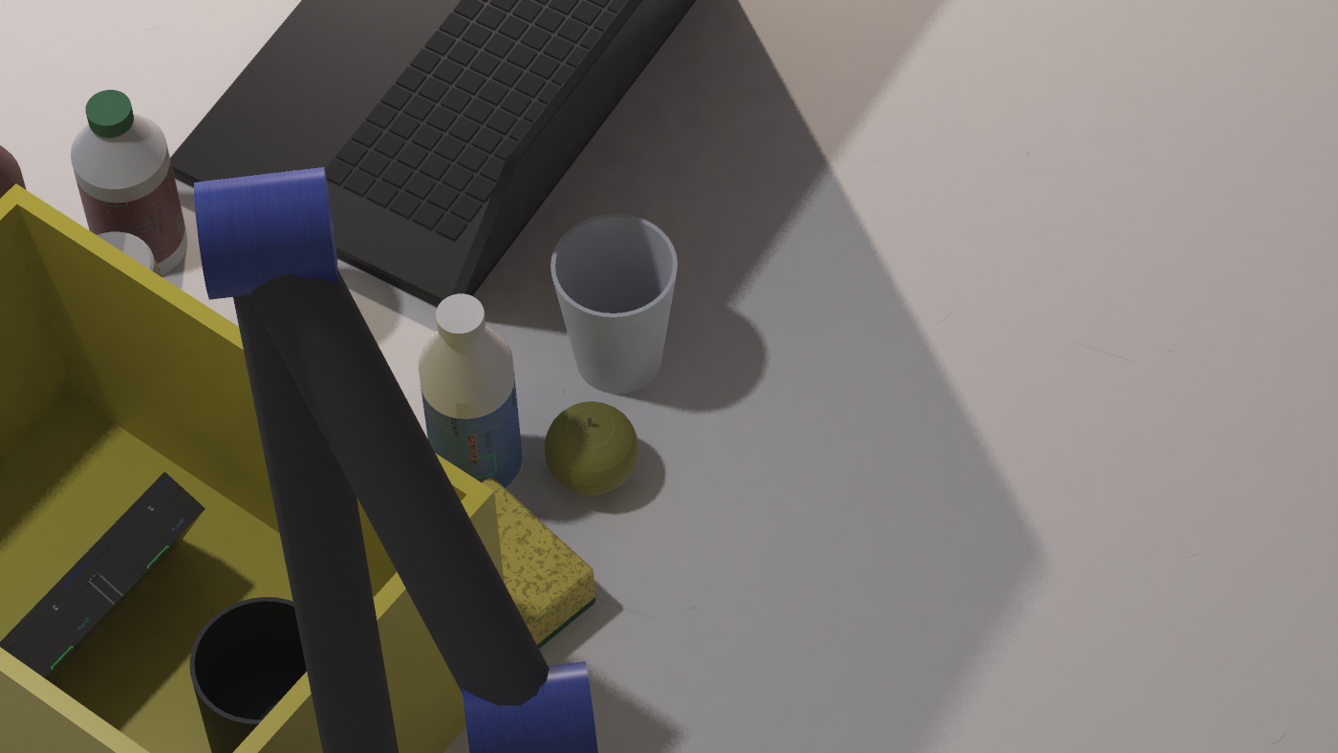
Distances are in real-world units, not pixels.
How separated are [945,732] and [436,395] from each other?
0.39 metres

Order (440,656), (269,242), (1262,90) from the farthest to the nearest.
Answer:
(1262,90)
(440,656)
(269,242)

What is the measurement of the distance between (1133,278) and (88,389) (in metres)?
0.71

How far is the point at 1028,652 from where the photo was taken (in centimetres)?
222.4

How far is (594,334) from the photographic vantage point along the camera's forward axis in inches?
89.23

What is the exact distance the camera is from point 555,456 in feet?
7.42

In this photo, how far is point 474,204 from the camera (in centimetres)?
241.0

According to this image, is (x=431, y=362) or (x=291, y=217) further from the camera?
(x=431, y=362)

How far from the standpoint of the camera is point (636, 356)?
2.29 m

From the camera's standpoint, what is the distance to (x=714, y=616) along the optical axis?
2.24 m

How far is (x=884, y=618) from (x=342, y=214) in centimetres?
48.3

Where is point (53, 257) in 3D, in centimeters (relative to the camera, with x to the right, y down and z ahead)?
(-38.6, -7.5, 218.4)

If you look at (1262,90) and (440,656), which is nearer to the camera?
(440,656)

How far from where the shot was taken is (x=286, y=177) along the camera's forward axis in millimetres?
1540

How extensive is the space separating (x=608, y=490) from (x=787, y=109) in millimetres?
351

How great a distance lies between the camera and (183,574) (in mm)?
2262

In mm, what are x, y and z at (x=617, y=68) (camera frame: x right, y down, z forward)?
(-34, -208, 2348)

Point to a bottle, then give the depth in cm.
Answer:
(471, 395), 218.1 cm
